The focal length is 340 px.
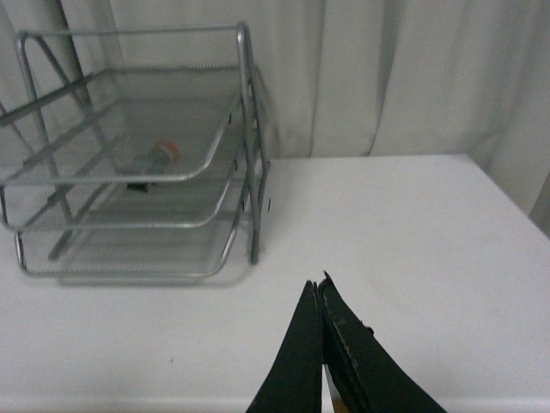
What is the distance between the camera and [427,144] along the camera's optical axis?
0.64m

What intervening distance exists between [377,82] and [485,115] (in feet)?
0.67

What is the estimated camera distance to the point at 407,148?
64.6 cm

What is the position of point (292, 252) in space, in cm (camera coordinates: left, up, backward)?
(-2.6, -6.3, -51.4)

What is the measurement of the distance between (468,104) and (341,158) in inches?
10.17

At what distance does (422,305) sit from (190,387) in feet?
0.94

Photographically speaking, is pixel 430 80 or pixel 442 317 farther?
pixel 430 80

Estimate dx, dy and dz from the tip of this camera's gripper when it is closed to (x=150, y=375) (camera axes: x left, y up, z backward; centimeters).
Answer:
(14.0, -15.2, -25.9)

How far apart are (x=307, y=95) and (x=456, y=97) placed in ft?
0.84

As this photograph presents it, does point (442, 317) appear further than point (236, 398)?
Yes

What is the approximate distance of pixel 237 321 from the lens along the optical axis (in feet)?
1.36

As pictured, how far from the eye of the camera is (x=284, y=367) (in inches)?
2.63

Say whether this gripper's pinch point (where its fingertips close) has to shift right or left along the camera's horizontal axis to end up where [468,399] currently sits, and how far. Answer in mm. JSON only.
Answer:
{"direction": "right", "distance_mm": 178}

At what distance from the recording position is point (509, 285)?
446 mm

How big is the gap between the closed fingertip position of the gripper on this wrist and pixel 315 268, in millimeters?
395

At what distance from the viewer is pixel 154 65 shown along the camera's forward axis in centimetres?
57.7

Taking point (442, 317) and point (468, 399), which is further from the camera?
point (442, 317)

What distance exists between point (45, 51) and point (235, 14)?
0.31 m

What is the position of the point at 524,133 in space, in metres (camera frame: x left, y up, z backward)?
(-0.445, 0.137, -0.605)

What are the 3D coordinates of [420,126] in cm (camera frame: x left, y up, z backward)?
(-26.4, 15.4, -62.1)

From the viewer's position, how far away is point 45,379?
363 mm

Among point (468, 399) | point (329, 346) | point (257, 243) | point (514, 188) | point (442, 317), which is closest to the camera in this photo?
point (329, 346)

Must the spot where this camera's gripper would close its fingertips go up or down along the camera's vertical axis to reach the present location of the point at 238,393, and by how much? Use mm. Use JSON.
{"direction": "down", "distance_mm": 160}

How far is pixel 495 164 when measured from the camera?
644 mm

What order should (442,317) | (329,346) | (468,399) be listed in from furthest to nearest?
(442,317) → (468,399) → (329,346)

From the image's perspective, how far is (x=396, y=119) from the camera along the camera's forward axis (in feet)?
1.99

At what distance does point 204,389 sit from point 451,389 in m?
0.25
